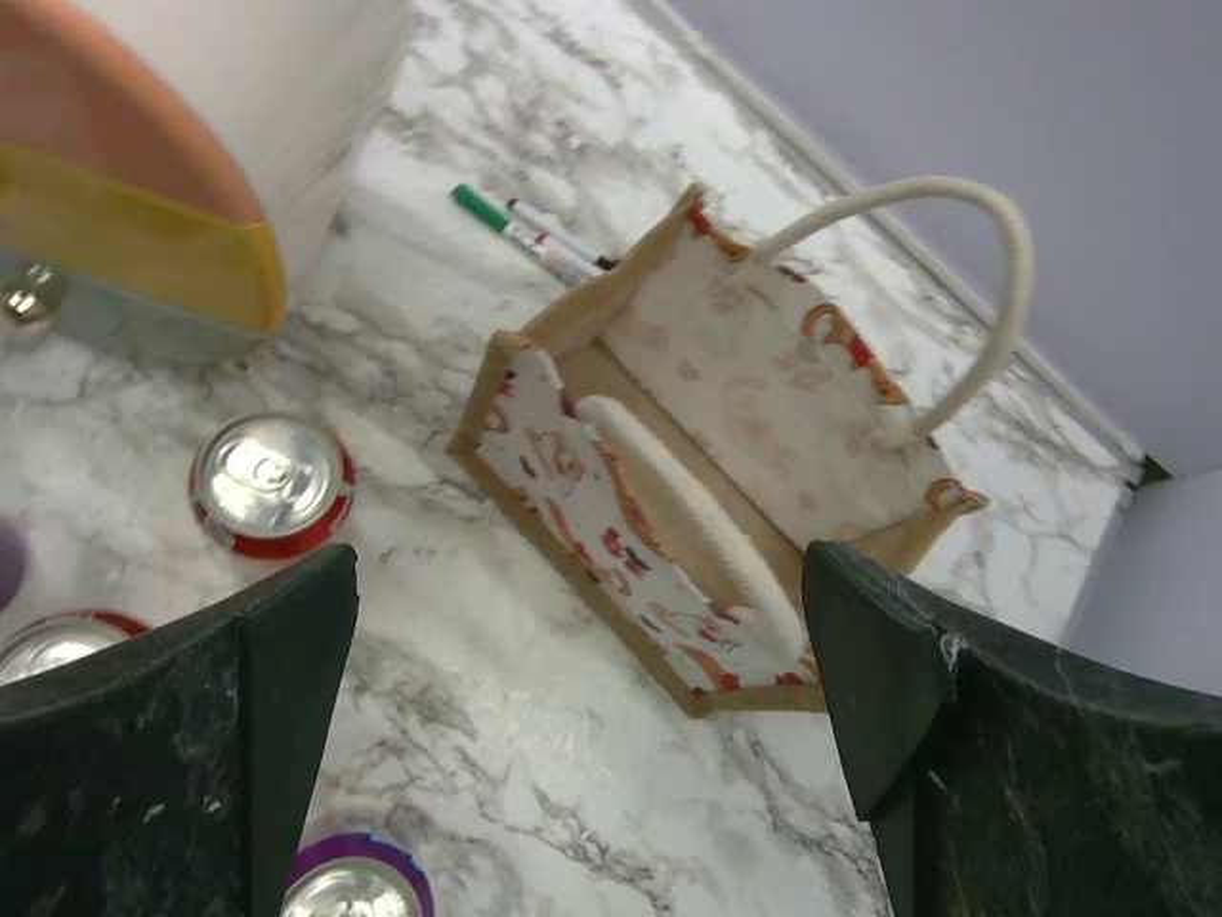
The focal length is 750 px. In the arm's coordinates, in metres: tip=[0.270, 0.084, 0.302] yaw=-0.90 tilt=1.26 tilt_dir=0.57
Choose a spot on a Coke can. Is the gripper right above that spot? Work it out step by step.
Coke can: at (273, 476)
Going straight down, the gripper lands at: (426, 675)
Error right in the picture ~ -0.077 m
Error up in the picture ~ 0.066 m
Picture right, in the arm's axes = (cos(yaw), sin(yaw)) = (cos(-0.90), sin(-0.90)) = (0.622, -0.783)
Picture up, in the arm's axes = (-sin(yaw), cos(yaw)) = (0.783, 0.622)
Move = error right * picture right + error up * picture up = -0.077 * (0.622, -0.783) + 0.066 * (0.783, 0.622) = (0.004, 0.101) m
Goal = tip + move = (0.270, 0.084) + (0.004, 0.101) = (0.274, 0.185) m
Length of the move = sqrt(0.004**2 + 0.101**2) = 0.101 m
Lined up (within 0.02 m)? 0.101 >= 0.02, so no
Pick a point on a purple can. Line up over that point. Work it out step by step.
Purple can: at (350, 874)
Going straight down, the gripper lands at: (426, 675)
Error right in the picture ~ -0.032 m
Error up in the picture ~ -0.079 m
Picture right, in the arm's axes = (cos(yaw), sin(yaw)) = (cos(-0.90), sin(-0.90)) = (0.622, -0.783)
Picture up, in the arm's axes = (-sin(yaw), cos(yaw)) = (0.783, 0.622)
Move = error right * picture right + error up * picture up = -0.032 * (0.622, -0.783) + (-0.079) * (0.783, 0.622) = (-0.082, -0.024) m
Goal = tip + move = (0.270, 0.084) + (-0.082, -0.024) = (0.188, 0.060) m
Length of the move = sqrt((-0.082)**2 + (-0.024)**2) = 0.085 m
Lined up before moving (within 0.02 m)? 0.085 >= 0.02, so no
